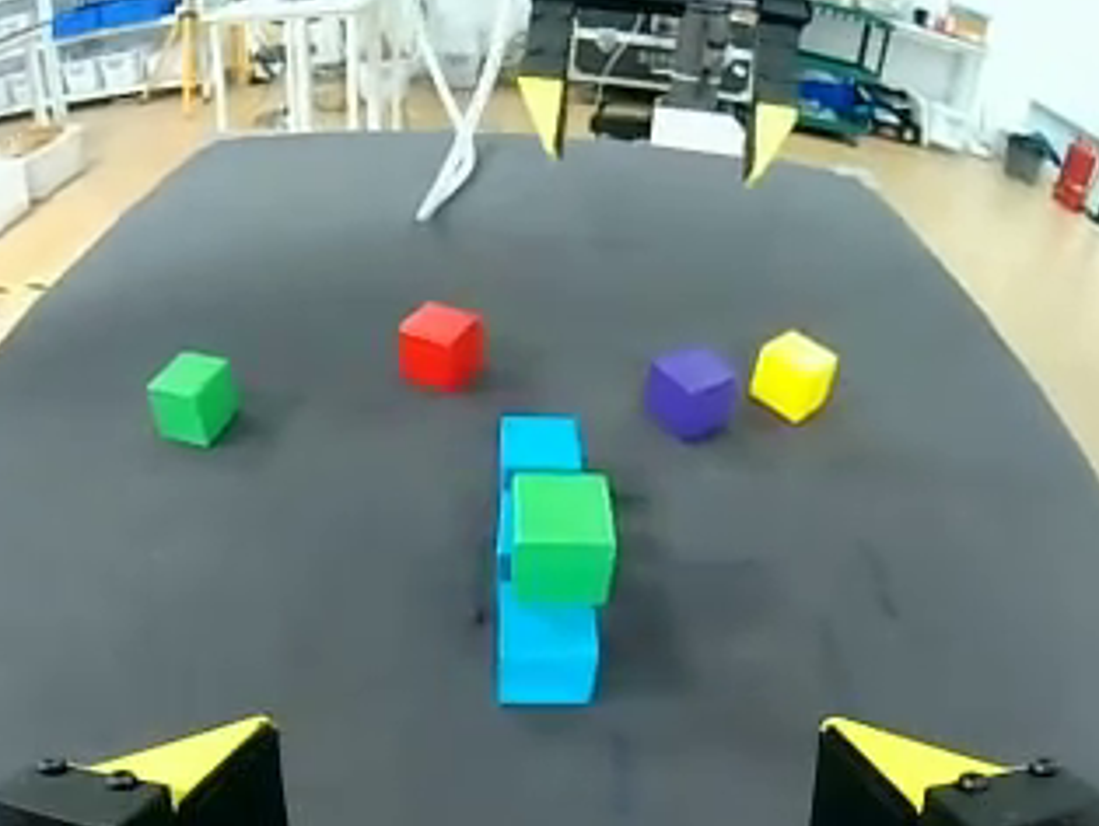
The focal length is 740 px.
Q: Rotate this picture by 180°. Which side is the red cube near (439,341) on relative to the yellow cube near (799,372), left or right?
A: Right.
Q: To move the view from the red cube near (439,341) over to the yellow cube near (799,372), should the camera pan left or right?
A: Right.
